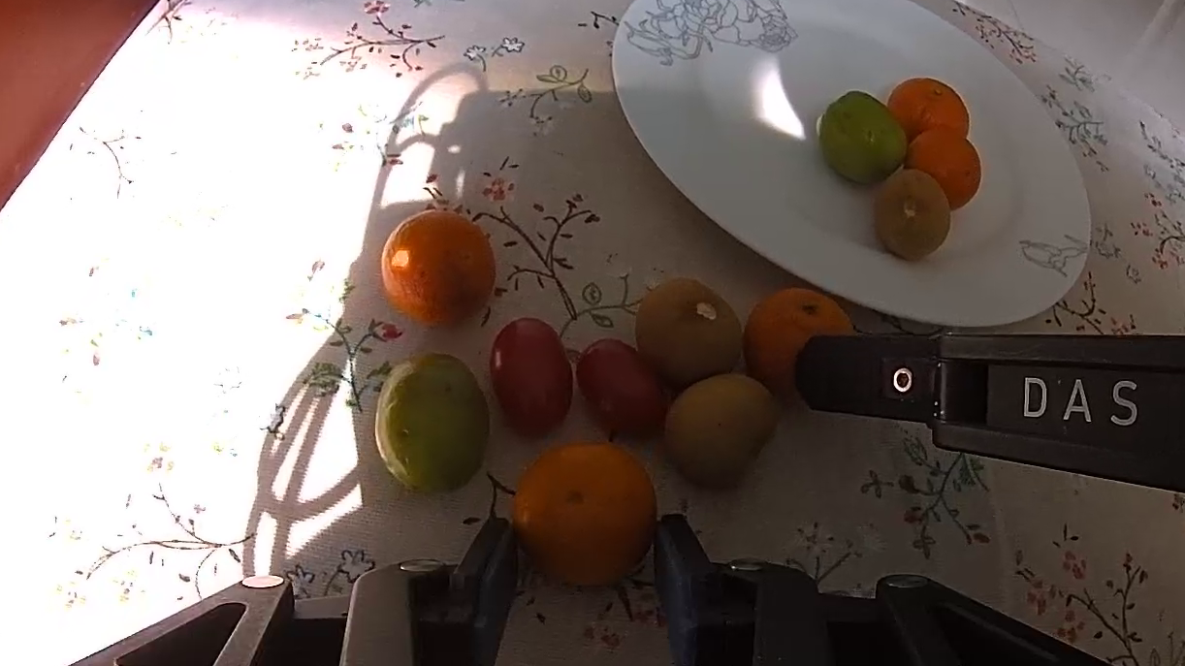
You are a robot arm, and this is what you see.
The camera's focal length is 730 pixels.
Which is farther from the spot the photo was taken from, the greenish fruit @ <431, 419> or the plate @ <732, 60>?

The plate.

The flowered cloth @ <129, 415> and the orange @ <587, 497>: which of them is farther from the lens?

The flowered cloth.

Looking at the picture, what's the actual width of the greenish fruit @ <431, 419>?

2.7 cm.

